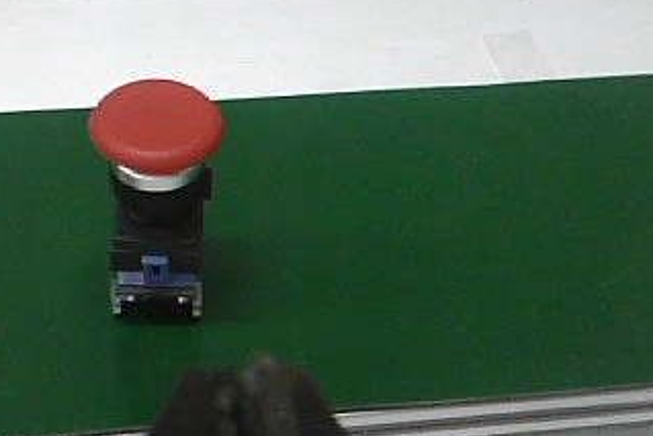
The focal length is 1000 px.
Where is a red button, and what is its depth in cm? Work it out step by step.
Location: (152, 125)
Edges: (91, 127), (224, 127)
Size in the image = 224 − 91 = 133 px
Actual size ≈ 3.8 cm
Depth = focal length × actual size / size in the image = 1000 × 3.8 / 133 = 28.6 cm
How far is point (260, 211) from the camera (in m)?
0.366
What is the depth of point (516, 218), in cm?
36.8
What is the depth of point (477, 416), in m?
0.315
